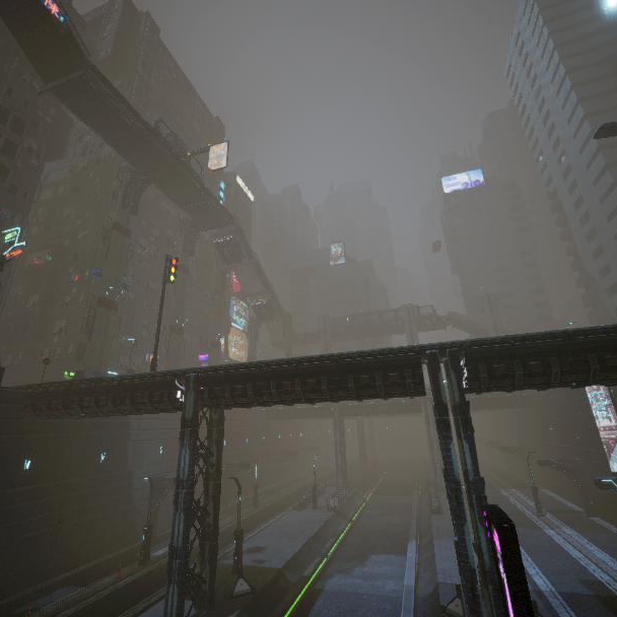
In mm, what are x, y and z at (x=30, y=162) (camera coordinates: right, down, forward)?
(-29898, -15696, 35542)

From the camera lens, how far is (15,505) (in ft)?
67.9

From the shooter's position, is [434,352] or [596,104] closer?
[434,352]

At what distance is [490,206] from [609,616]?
80.1m

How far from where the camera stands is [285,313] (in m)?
63.2

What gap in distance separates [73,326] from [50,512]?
2059cm

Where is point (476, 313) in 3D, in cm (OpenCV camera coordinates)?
(3757, 105, 7188)

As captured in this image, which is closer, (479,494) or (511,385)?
(479,494)

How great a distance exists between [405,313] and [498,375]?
48.7 metres

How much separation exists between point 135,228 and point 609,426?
192 feet

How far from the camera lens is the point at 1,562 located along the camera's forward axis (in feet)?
64.9

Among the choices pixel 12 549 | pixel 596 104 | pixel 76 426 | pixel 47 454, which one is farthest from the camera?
pixel 596 104

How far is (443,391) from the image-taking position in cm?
1452

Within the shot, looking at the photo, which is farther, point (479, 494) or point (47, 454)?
point (47, 454)

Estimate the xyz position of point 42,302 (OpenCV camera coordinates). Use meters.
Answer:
(-30.28, -0.62, 37.48)

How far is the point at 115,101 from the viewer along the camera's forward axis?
31115 millimetres

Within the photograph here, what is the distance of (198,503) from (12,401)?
47.5 feet

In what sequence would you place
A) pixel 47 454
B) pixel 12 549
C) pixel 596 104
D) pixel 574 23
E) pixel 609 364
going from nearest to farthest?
pixel 609 364, pixel 12 549, pixel 47 454, pixel 596 104, pixel 574 23

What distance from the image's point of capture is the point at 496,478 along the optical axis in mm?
51059

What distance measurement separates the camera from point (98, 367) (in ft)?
106

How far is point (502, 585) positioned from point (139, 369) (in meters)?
46.1

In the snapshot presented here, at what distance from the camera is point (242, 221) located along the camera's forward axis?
80166 millimetres

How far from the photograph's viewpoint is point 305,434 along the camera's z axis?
7326 cm
